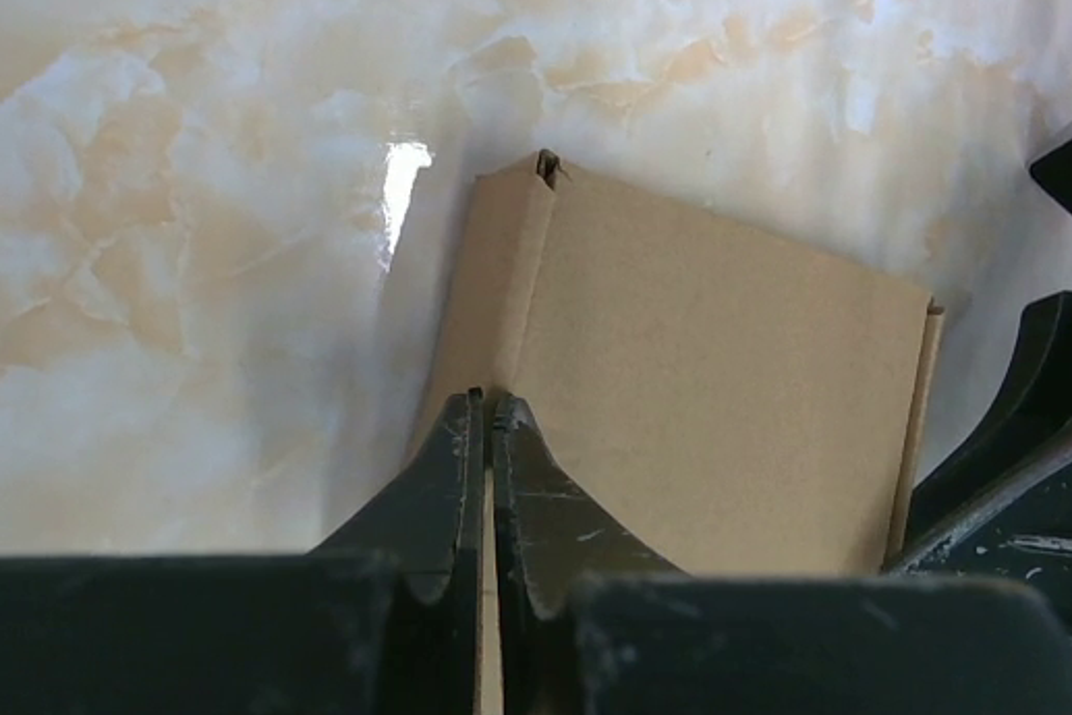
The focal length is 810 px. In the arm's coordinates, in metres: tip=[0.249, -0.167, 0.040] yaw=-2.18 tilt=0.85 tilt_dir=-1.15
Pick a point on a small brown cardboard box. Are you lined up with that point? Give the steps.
Small brown cardboard box: at (722, 376)
Where the gripper would land if lowered straight down: (428, 385)
Gap right in the picture: about 0.061 m
Gap up in the picture: about 0.000 m
Picture right, in the arm's axes = (cos(yaw), sin(yaw)) = (cos(-2.18), sin(-2.18)) = (-0.572, -0.820)
Picture up, in the arm's axes = (-sin(yaw), cos(yaw)) = (0.820, -0.572)
Move = gap right * picture right + gap up * picture up = 0.061 * (-0.572, -0.820) + 0.000 * (0.820, -0.572) = (-0.035, -0.050) m
Goal = tip + move = (0.249, -0.167) + (-0.035, -0.050) = (0.214, -0.217) m
Distance to move = sqrt((-0.035)^2 + (-0.050)^2) = 0.061 m
Lined up (within 0.02 m)? 0.061 >= 0.02, so no
